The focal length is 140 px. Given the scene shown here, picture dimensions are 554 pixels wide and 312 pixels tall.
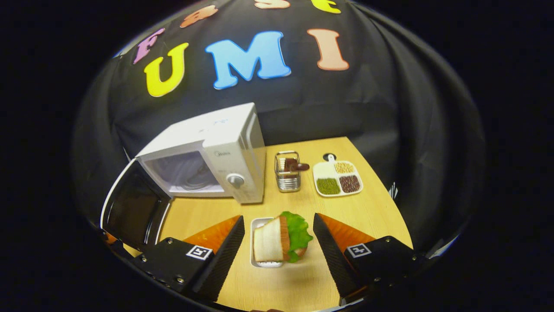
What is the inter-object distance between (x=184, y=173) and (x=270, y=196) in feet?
1.293

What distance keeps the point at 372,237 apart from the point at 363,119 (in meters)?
0.699

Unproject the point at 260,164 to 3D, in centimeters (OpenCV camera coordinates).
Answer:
(-5.5, 2.0, 44.7)

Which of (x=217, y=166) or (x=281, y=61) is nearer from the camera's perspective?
(x=217, y=166)

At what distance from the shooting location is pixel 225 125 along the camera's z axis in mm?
333

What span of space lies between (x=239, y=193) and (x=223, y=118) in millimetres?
266

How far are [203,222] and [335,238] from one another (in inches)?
16.76

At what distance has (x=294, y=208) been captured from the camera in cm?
36.9

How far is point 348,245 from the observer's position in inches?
2.81

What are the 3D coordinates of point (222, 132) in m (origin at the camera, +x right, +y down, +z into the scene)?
(-0.121, -0.065, 0.288)

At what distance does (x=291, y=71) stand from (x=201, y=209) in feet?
2.355

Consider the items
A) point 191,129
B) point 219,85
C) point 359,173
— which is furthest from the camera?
point 219,85

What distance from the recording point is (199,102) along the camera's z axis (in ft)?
1.755

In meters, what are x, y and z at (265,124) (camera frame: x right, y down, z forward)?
(-0.052, -0.177, 0.623)

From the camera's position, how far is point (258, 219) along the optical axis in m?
0.314

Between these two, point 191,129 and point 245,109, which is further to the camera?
point 245,109

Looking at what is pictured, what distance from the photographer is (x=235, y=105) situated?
0.567 metres

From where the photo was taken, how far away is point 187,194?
1.425 ft

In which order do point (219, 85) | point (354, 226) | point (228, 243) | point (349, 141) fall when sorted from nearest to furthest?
point (228, 243) < point (354, 226) < point (219, 85) < point (349, 141)

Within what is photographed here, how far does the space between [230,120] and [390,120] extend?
0.787m

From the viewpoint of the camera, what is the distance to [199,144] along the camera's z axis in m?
0.282

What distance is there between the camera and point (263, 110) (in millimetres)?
588

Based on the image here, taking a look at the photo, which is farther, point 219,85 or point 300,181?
point 219,85
